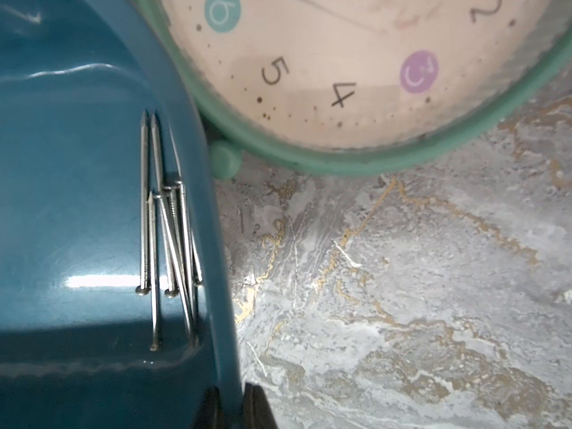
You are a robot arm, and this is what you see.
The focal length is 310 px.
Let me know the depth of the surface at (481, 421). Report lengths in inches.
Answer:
7.0 in.
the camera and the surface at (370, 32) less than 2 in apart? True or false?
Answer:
False.
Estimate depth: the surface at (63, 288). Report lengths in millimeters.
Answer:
132 mm.
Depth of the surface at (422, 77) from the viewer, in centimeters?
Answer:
11.9 cm.
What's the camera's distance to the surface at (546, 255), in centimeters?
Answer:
15.3 cm.
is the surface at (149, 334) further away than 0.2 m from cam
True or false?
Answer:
False.
